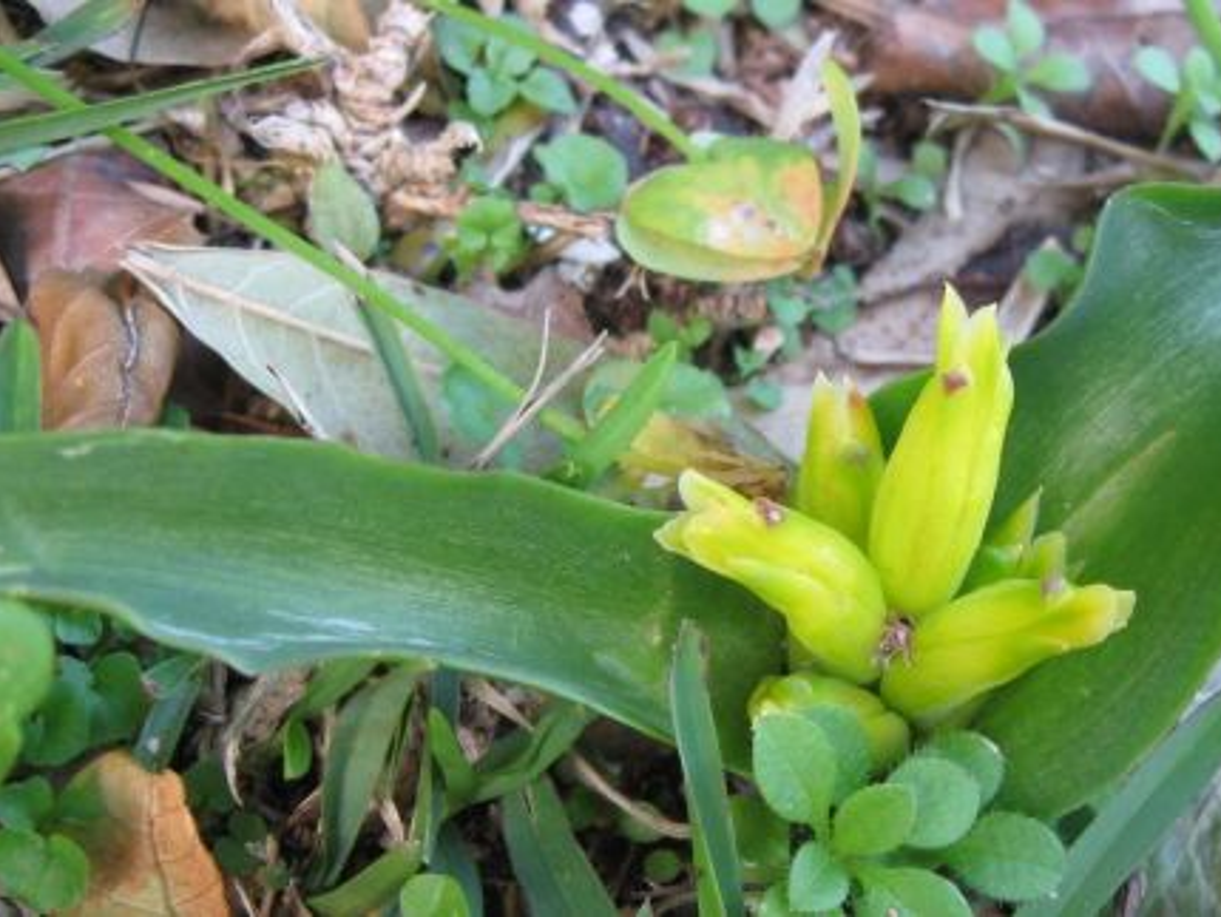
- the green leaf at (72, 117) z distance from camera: 25.7 cm
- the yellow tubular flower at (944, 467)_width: 0.9 cm
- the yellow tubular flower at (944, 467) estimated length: 2.6 cm
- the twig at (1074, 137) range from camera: 30.4 cm
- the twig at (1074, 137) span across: 0.2 cm
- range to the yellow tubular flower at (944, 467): 23.1 cm
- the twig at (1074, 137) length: 3.1 cm
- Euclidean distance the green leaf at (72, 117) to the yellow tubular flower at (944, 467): 8.8 cm
